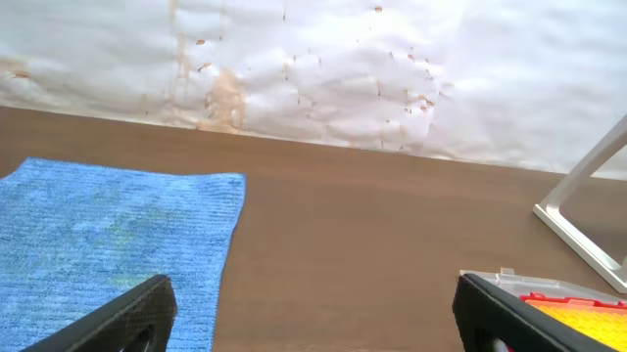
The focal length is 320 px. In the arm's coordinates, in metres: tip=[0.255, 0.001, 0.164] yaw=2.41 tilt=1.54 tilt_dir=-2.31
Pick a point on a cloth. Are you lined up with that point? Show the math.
Cloth: at (105, 226)
Where the gripper would land if it went straight down: below the image
Offset right in the image ≈ -0.216 m
Offset up in the image ≈ 0.205 m
Image right, in the arm's axes = (cos(yaw), sin(yaw)) = (cos(2.41), sin(2.41)) = (-0.744, 0.668)
Image up, in the arm's axes = (-sin(yaw), cos(yaw)) = (-0.668, -0.744)
Move = offset right * image right + offset up * image up = -0.216 * (-0.744, 0.668) + 0.205 * (-0.668, -0.744) = (0.024, -0.297) m
Goal = tip + move = (0.255, 0.001) + (0.024, -0.297) = (0.279, -0.296) m
Distance to move = sqrt(0.024^2 + (-0.297)^2) = 0.298 m
Lined up (within 0.02 m)? 0.298 >= 0.02, so no
